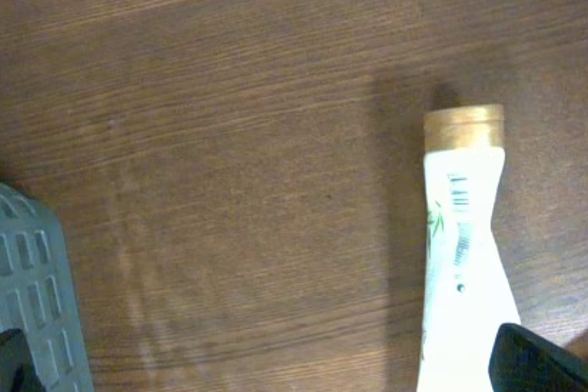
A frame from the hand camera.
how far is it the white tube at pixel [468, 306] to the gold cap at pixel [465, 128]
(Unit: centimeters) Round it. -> It comes to 11 centimeters.
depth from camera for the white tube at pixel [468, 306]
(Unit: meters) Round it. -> It's roughly 0.30 meters from the lens.
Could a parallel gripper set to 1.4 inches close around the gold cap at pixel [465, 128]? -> Yes
